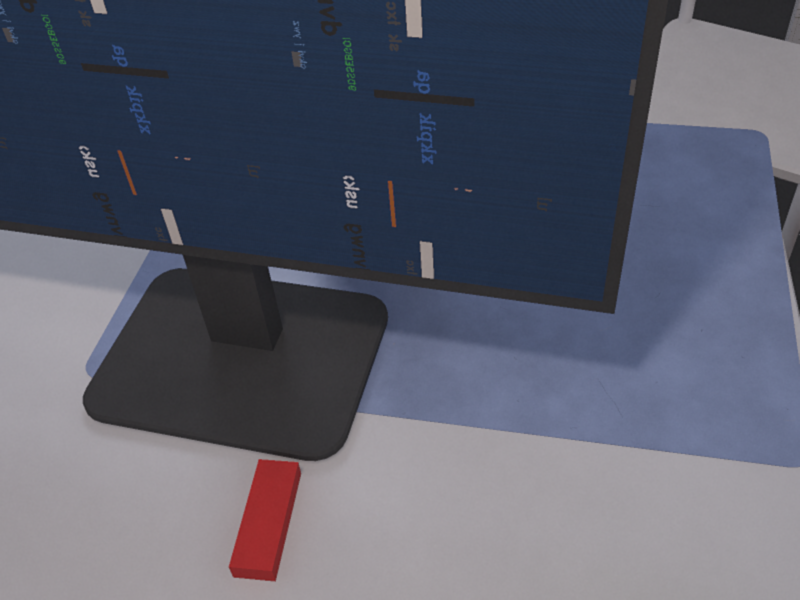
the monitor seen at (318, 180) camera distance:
22.0 inches
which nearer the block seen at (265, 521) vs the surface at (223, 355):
The block seen at (265, 521)
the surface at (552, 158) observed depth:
19.8 inches
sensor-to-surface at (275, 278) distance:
31.3 inches
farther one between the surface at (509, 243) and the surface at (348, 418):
The surface at (348, 418)
